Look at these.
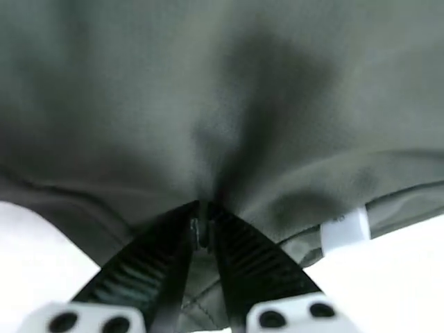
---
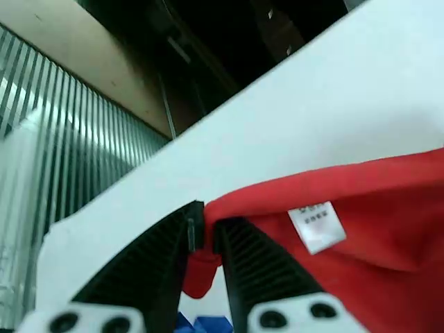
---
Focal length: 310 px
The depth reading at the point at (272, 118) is 0.432 meters.
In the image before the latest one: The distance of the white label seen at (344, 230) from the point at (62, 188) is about 0.111 meters.
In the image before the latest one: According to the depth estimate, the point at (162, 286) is 0.085 meters from the camera.
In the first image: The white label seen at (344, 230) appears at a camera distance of 0.126 meters.
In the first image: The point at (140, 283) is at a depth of 0.085 meters.
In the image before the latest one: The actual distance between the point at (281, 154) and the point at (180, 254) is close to 0.051 meters.
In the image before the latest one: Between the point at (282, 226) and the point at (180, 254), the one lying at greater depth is the point at (282, 226).
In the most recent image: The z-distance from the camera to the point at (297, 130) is 0.400 meters.
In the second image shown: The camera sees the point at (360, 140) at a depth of 0.349 meters.
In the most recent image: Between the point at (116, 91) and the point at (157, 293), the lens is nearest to the point at (157, 293).
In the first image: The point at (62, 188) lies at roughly 0.119 meters from the camera.
